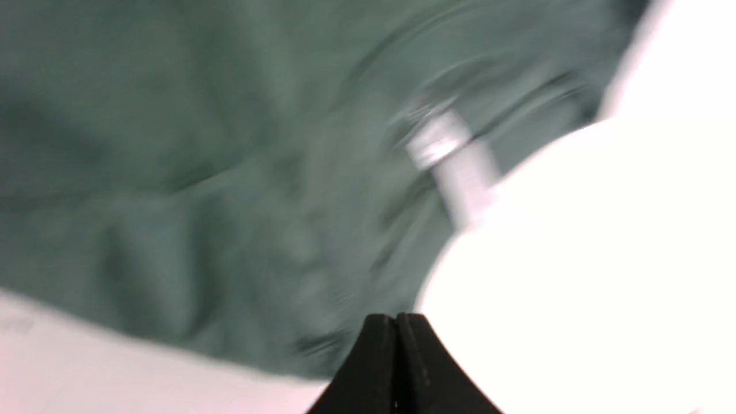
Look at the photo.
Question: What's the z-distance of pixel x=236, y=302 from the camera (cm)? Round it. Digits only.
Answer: 22

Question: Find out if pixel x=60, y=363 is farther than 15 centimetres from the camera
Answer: yes

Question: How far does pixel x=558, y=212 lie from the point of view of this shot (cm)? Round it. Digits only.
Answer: 31

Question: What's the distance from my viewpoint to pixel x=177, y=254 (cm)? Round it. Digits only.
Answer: 21

